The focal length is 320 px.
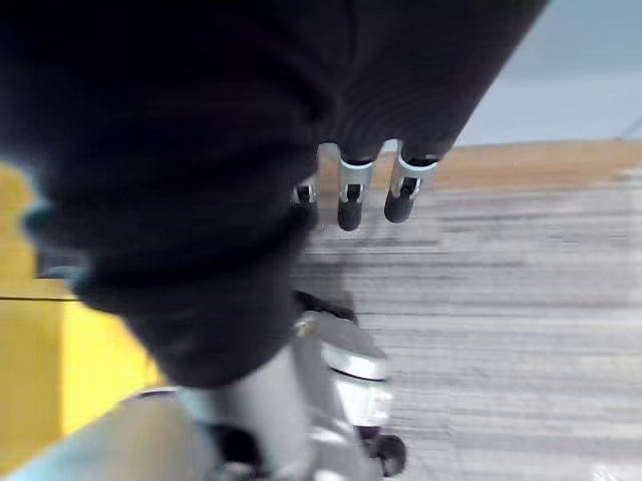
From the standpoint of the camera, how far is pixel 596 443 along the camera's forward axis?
536 millimetres

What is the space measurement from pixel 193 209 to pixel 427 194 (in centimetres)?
58.6

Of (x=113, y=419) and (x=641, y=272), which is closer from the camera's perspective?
(x=113, y=419)

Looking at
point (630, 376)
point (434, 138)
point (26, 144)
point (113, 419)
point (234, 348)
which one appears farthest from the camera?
point (630, 376)

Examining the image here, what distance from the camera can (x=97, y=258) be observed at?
0.216 ft

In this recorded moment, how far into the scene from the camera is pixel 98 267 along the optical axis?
2.64 inches

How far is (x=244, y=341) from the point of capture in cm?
8.8

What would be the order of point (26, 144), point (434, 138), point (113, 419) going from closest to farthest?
point (26, 144) → point (434, 138) → point (113, 419)

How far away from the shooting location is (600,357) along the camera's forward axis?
0.544 metres

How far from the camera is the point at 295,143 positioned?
0.071m

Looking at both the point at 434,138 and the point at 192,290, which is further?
the point at 434,138

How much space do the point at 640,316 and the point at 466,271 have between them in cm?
29.6

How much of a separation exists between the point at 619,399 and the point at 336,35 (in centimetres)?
76.8

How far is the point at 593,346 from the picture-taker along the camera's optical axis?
0.546 metres

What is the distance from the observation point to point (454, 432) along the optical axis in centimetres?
56.8

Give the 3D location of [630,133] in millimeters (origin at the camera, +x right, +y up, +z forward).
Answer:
(367, 138, 352)

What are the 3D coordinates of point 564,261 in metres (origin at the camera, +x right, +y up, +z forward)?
(0.455, -0.009, 0.559)

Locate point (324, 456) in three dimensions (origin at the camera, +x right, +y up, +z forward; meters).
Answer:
(0.008, -0.089, 0.141)

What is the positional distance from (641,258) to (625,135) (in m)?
0.317

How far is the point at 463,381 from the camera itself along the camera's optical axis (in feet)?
1.873

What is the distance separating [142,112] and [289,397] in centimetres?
9.3

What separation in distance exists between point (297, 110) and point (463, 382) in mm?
633

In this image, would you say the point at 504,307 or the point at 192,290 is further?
the point at 504,307
